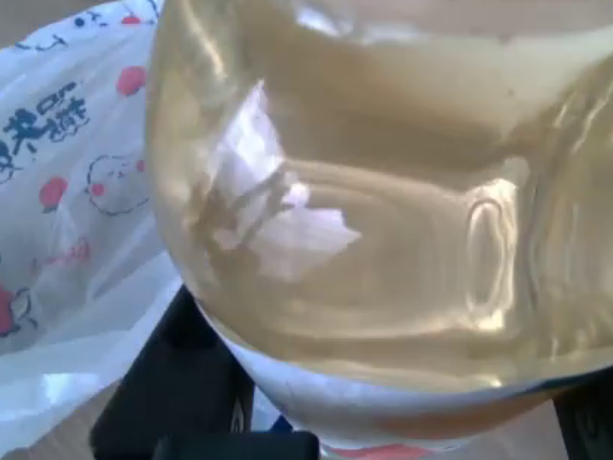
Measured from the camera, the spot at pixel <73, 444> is 0.341 meters away.
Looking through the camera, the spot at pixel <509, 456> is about 0.374 meters away.
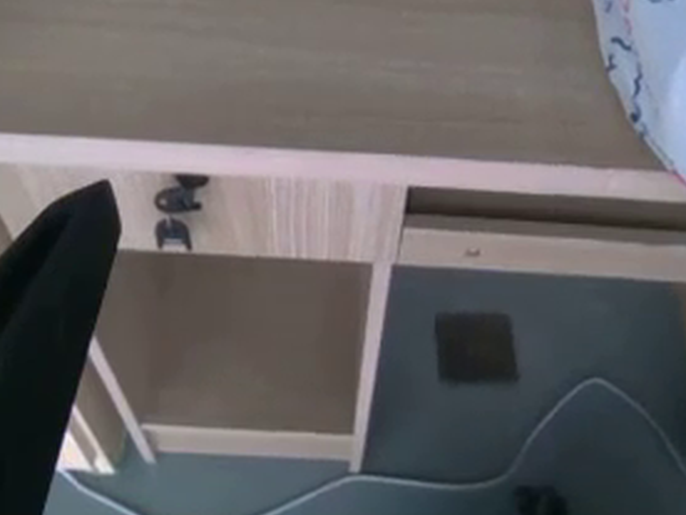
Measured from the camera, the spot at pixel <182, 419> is 1.028 meters away.
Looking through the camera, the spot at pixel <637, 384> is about 1.219 meters away.
